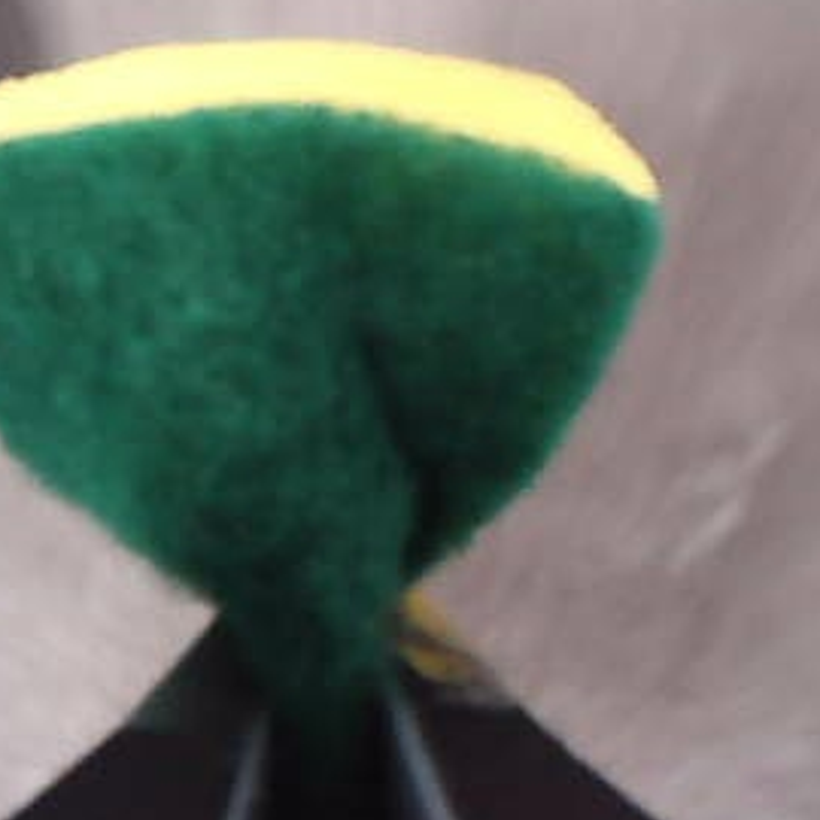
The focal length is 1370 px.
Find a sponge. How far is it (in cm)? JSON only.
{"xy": [283, 302], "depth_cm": 9.3}
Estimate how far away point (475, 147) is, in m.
0.091
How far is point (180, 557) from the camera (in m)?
0.100
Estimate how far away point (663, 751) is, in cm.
20.0
